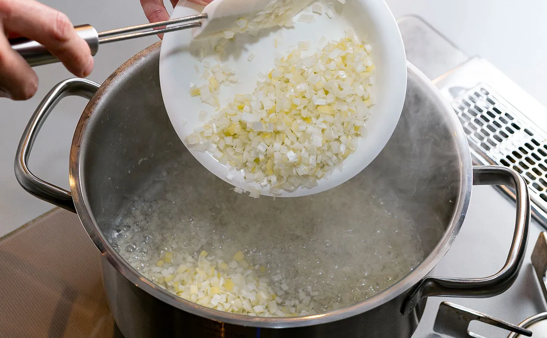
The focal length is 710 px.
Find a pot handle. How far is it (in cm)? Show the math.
Pixel: (512, 257)
Opposite edges: (406, 314), (526, 182)
Size in the image = sqrt((526 - 406)^2 + (314 - 182)^2) = 178 px
True size ≈ 12.3 cm
Depth = focal length * true size / size in the image = 710 * 12.3 / 178 = 49.1 cm
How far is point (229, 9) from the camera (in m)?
0.56
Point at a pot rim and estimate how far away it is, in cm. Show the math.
Pixel: (252, 320)
Opposite edges: (74, 200), (454, 236)
Size in the image = sqrt((454 - 74)^2 + (236 - 200)^2) = 382 px
True size ≈ 26.3 cm
Depth = focal length * true size / size in the image = 710 * 26.3 / 382 = 48.9 cm
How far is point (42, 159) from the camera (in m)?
0.73
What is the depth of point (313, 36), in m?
0.60
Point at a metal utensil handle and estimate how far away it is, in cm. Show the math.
Pixel: (101, 38)
Opposite edges: (16, 51), (206, 18)
Size in the image = sqrt((206 - 16)^2 + (51 - 18)^2) = 193 px
True size ≈ 11.9 cm
Depth = focal length * true size / size in the image = 710 * 11.9 / 193 = 43.8 cm
